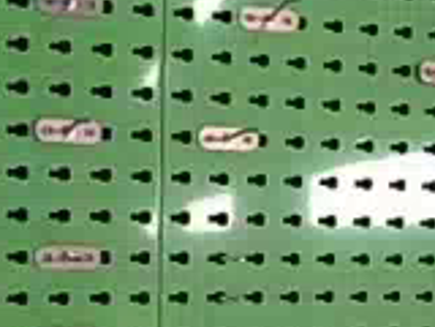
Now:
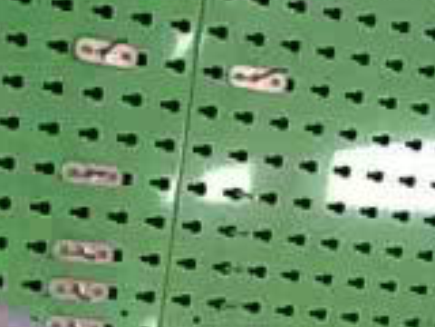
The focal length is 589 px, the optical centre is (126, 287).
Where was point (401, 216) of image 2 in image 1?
[394, 259]
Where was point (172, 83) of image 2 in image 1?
[141, 153]
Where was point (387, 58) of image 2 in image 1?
[358, 101]
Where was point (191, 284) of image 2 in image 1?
out of view
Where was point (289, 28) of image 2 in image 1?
[254, 83]
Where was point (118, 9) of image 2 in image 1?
[75, 85]
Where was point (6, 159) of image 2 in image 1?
out of view
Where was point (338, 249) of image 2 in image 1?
[334, 301]
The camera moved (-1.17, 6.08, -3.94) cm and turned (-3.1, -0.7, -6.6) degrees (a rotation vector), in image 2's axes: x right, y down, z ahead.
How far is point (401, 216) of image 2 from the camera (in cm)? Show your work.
In image 1: (394, 259)
Lens distortion: small
With the camera's turn undone = (394, 259) rotated by (3.1, 0.7, 6.6) degrees = (407, 258)
Disparity in y = 258 − 216 = 42 px
Pixels from centre = 258 − 287 = -29 px
Depth = (focal length × move down − pixels from centre × move ahead) ÷ disparity = (589 × 6.08 − (-29) × (-3.94)) ÷ 42 = (3581.12 − 114.26) ÷ 42 = 3466.86 ÷ 42 = 82.5 cm
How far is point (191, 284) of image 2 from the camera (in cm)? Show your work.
In image 1: out of view, so can't triangulate
Estimated depth ≈ 77.8 cm
